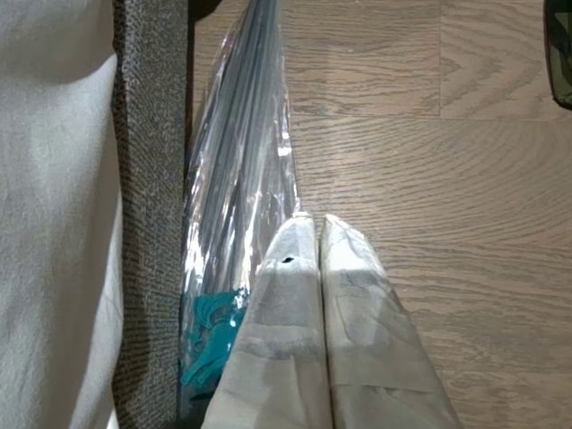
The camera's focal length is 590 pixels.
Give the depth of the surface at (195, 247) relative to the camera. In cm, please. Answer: 54.5
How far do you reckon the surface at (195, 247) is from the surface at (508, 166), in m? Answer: 0.336
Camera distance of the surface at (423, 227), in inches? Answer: 24.2
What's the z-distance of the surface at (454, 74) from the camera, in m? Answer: 0.642
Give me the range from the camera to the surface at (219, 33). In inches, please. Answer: 25.7
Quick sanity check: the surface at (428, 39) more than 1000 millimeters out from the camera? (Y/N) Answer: N
